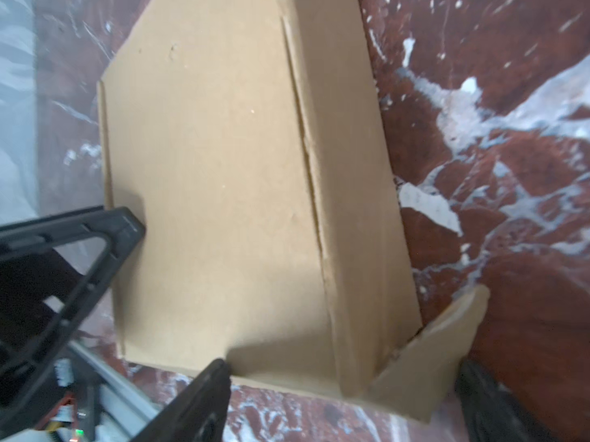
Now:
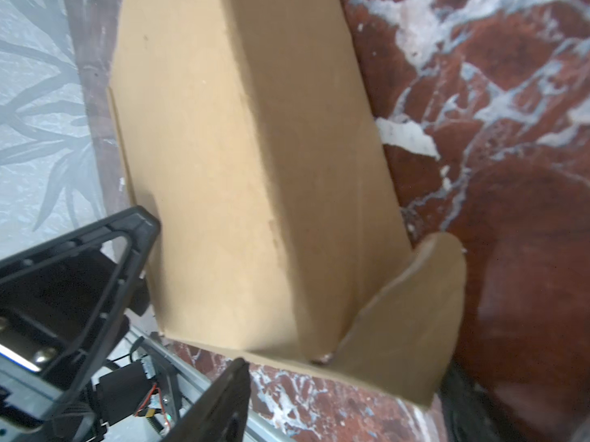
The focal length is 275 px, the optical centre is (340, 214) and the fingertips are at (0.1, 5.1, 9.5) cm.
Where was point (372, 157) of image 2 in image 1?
[392, 216]
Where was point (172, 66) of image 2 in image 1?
[207, 85]
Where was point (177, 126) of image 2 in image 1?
[199, 146]
